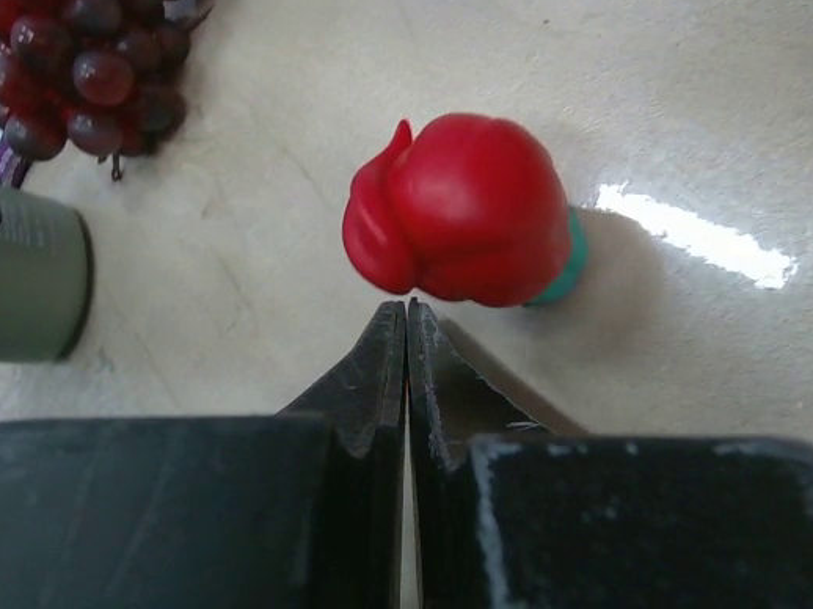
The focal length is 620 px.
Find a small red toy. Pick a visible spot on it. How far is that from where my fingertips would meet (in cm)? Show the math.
Where the fingertips would meet: at (407, 316), depth ≈ 14.9 cm
Small red toy: at (457, 215), depth ≈ 9.5 cm
Ahead = object depth - fingertip depth = 9.5 - 14.9 = -5.4 cm
Right of the fingertips ≈ 0.8 cm
Down from the fingertips ≈ -2.2 cm
Straight-line distance = √(ahead² + right² + down²) = √((-5.4)² + 0.8² + (-2.2)²) = 5.9 cm
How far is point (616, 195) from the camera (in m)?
0.131
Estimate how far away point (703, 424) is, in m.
0.110
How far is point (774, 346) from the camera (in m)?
0.106
